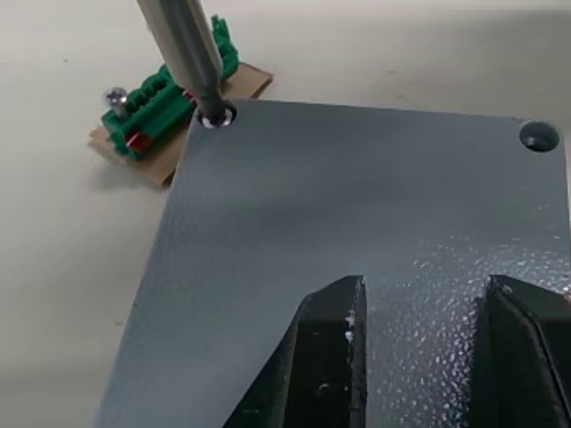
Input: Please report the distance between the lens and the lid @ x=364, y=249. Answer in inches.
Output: Roughly 4.2 in from the viewpoint.
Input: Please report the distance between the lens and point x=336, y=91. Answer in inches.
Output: Roughly 8.5 in from the viewpoint.
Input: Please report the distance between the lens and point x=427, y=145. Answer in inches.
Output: Roughly 4.6 in from the viewpoint.
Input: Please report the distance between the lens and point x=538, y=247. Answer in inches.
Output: Roughly 4.1 in from the viewpoint.
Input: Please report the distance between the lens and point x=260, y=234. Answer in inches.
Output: Roughly 4.3 in from the viewpoint.
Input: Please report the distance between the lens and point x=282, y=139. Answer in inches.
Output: Roughly 4.7 in from the viewpoint.
